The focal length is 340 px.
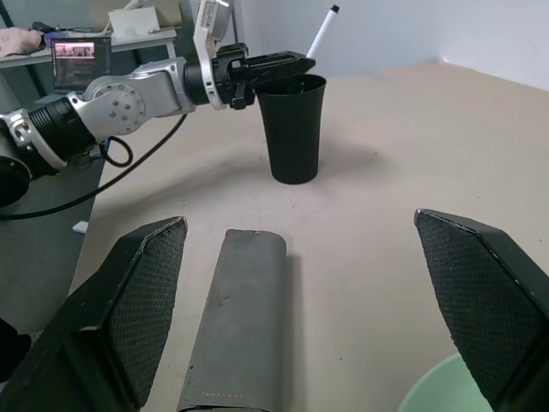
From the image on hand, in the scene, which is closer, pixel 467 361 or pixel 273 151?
pixel 467 361

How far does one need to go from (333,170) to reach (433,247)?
1.160 ft

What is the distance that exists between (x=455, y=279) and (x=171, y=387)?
0.210 m

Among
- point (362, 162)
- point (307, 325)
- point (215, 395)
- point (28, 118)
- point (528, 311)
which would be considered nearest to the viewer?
point (528, 311)

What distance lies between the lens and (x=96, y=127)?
0.356 meters

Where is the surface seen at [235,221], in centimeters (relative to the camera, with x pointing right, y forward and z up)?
(-3.7, 36.9, -1.8)

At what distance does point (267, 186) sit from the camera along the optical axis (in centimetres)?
42.2

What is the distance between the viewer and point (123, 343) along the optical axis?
2.45 inches

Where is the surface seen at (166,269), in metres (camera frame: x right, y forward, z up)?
(-0.026, 0.085, -0.016)

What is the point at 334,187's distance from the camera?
15.96 inches

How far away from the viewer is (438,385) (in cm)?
18.4

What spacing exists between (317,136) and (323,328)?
229 mm

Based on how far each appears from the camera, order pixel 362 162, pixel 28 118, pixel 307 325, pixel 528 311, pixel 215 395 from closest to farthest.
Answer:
pixel 528 311, pixel 215 395, pixel 307 325, pixel 28 118, pixel 362 162

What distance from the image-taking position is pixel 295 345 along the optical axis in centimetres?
24.1

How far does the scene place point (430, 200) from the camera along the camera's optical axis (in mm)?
364

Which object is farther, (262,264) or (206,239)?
(206,239)

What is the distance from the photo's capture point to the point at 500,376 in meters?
0.066

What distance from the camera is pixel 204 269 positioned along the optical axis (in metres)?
0.315

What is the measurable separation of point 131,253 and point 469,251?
7.4cm

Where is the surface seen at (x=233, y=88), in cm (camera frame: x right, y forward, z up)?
(-3.8, 36.3, 12.4)

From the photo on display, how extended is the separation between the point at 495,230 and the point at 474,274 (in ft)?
0.037

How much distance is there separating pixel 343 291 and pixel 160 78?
0.288 meters

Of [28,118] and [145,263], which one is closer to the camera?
[145,263]
